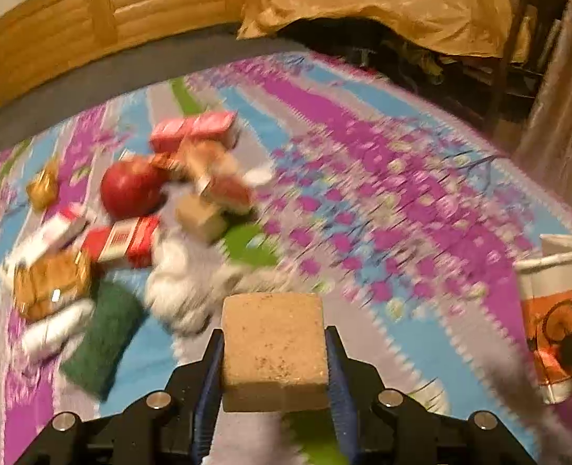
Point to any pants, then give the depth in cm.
This photo doesn't show any pants.
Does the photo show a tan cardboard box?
yes
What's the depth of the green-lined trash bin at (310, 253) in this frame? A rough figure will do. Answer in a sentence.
I can't see the green-lined trash bin here.
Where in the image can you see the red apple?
(131, 188)
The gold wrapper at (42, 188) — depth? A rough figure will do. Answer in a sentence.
I'd estimate 39 centimetres.
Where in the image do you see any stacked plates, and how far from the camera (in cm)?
I can't see the stacked plates here.
